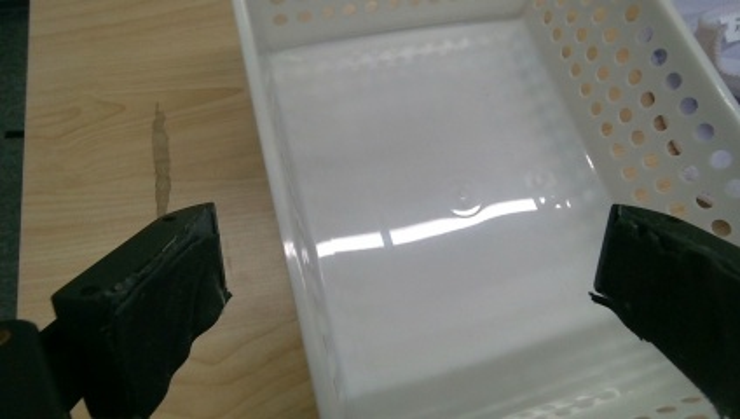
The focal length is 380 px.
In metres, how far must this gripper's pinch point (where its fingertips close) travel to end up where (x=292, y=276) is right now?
0.04

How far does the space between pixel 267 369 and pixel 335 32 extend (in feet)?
0.70

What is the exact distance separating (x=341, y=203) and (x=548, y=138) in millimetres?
147

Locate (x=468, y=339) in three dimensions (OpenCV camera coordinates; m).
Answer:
(0.054, 0.071, 0.207)

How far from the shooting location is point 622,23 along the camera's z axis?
0.21 metres

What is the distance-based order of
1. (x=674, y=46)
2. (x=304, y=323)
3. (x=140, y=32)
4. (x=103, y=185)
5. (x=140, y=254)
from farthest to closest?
(x=140, y=32), (x=103, y=185), (x=674, y=46), (x=304, y=323), (x=140, y=254)

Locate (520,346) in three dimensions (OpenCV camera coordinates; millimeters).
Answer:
(83, 75, 208)

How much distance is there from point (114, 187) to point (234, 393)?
135 millimetres

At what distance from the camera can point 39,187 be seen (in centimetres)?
21.3

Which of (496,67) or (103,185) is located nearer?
(103,185)

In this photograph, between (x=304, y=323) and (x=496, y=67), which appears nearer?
(x=304, y=323)

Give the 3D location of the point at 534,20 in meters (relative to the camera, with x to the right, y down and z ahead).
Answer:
(0.121, -0.139, 0.275)

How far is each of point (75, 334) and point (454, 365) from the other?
18.2 cm

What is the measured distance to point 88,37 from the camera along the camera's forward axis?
9.77 inches

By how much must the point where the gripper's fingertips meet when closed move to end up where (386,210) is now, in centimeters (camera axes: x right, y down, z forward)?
(0.0, -0.7, 11.3)

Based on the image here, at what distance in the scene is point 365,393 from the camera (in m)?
0.19

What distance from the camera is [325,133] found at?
23.9 cm

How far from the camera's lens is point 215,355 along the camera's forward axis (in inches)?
7.63

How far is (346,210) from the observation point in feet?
0.73

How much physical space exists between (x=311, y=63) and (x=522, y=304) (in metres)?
0.20

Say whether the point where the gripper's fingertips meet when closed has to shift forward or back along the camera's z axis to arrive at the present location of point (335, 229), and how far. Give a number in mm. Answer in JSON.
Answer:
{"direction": "forward", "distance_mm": 106}

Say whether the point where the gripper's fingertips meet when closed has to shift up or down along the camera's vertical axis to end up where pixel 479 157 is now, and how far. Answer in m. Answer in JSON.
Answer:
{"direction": "up", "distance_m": 0.041}

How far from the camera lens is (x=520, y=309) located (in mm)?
215

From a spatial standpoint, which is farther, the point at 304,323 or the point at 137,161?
the point at 137,161

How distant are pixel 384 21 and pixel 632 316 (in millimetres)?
239

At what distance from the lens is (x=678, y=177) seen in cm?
20.1

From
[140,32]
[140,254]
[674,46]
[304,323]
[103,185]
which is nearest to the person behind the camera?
[140,254]
